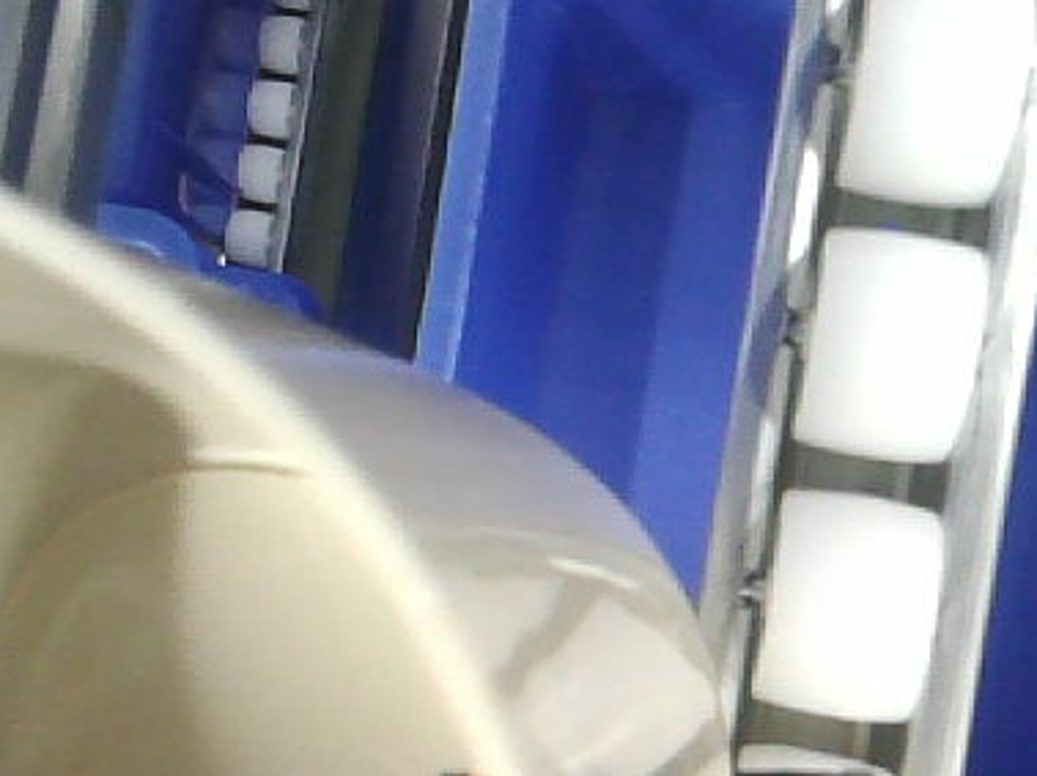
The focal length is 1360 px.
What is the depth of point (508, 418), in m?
0.13
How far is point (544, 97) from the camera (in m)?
0.60
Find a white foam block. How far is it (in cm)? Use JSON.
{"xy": [945, 67], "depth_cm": 18.2}
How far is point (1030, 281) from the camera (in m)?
0.19
